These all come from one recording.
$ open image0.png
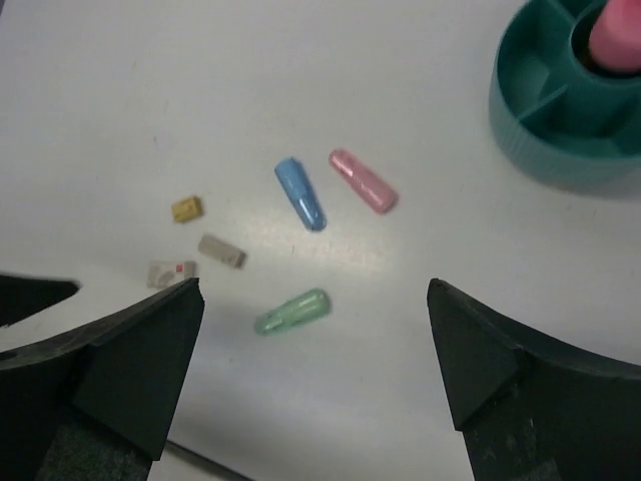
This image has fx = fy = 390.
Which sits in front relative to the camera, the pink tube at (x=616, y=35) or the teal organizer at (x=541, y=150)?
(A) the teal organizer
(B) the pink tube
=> B
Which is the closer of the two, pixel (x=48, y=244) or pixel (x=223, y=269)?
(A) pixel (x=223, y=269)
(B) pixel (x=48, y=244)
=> A
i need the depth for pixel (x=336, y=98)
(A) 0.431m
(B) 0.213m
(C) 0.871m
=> A
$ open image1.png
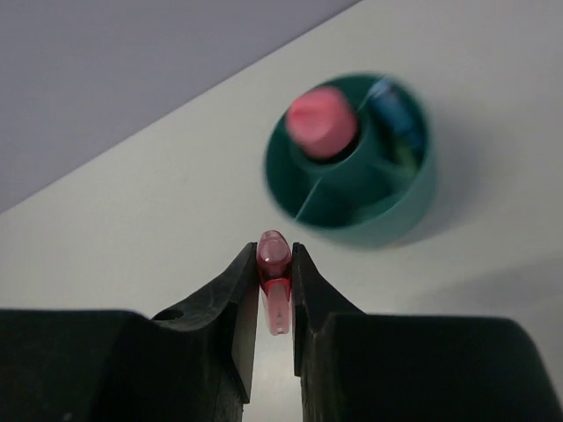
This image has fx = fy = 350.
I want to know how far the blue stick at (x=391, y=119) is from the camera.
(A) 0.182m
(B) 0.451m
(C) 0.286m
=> C
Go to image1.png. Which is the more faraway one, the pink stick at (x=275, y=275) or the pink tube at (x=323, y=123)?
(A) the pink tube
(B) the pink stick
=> A
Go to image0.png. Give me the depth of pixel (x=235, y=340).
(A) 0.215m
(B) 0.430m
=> B
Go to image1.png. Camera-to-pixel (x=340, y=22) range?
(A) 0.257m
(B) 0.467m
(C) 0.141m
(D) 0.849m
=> B
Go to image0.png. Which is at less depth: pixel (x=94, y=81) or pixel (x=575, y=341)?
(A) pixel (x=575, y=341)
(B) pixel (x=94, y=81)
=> A
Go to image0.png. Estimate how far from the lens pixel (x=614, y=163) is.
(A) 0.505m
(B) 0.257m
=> B
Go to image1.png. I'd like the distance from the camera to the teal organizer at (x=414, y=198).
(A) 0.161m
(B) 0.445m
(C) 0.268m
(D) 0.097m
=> C
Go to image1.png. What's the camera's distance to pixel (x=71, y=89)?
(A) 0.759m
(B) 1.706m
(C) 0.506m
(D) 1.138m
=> C
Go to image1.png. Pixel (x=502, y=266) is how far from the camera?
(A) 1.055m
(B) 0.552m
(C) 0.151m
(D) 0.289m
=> D
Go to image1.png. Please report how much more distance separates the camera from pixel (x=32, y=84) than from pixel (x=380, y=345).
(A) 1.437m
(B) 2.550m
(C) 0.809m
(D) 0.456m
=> D
